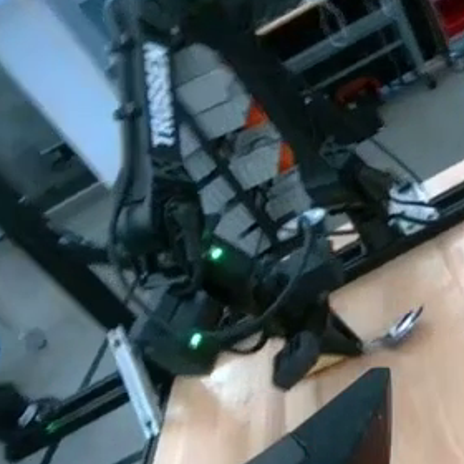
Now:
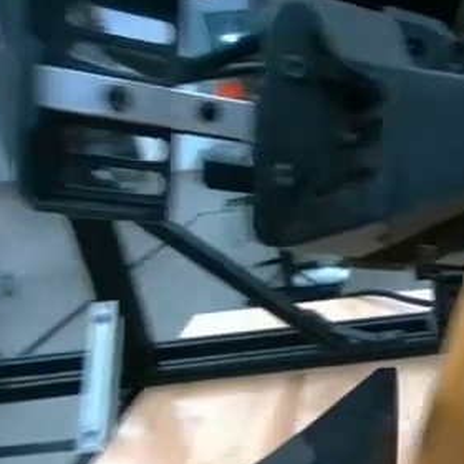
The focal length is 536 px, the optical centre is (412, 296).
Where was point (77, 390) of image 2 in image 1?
[127, 398]
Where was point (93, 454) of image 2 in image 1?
[155, 437]
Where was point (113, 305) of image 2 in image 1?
[120, 328]
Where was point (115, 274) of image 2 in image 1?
[106, 302]
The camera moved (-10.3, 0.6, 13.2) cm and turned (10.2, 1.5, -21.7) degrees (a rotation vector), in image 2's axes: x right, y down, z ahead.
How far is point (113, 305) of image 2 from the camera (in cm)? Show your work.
Same point in image 1: (120, 328)
Lens distortion: small
Without the rotation = (120, 328) rotated by (-10.2, -1.5, 21.7) degrees = (90, 307)
Disparity in x = 90 - 113 = -23 px
Pixels from centre = 90 - 412 = -322 px
Depth = (focal length × move right - pixels from centre × move ahead) / disparity = (536 × (-10.3) - (-322) × 13.2) / (-23) = (-5520.8 - (-4250.4)) / (-23) = -1270.4 / (-23) = 55.2 cm
